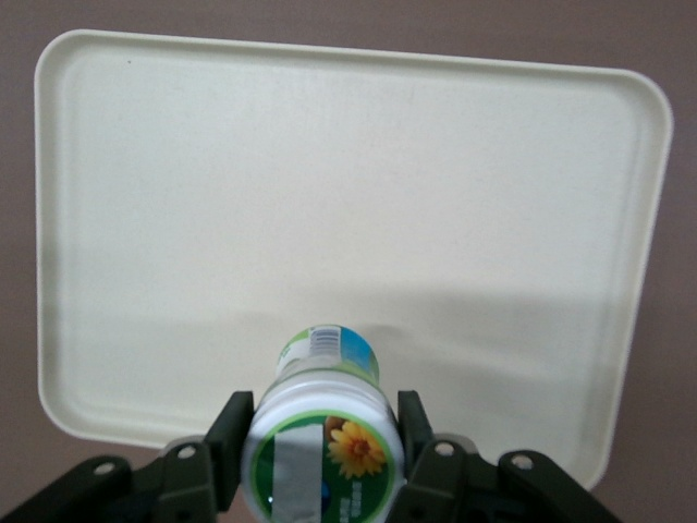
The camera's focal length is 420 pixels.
Q: In this picture, how far from the camera is the surface at column 37, row 484 in meters?
A: Somewhere near 0.309 m.
Q: In this picture, how far from the camera is the surface at column 492, row 56 in meters?
A: Somewhere near 0.250 m.
Q: In this picture, how far from the camera is the surface at column 647, row 144 in meters?
A: Somewhere near 0.246 m.
Q: In this picture, how far from the camera is the surface at column 22, row 493 in meters?
A: Somewhere near 0.311 m.
Q: In this picture, how far from the camera is the surface at column 630, row 248 in meters?
A: Somewhere near 0.256 m.
Q: In this picture, how far from the camera is the surface at column 74, row 295 in meters?
A: Somewhere near 0.287 m.
Q: So how far away from us is the surface at column 597, row 247 in this picture in meters?
A: 0.257 m.
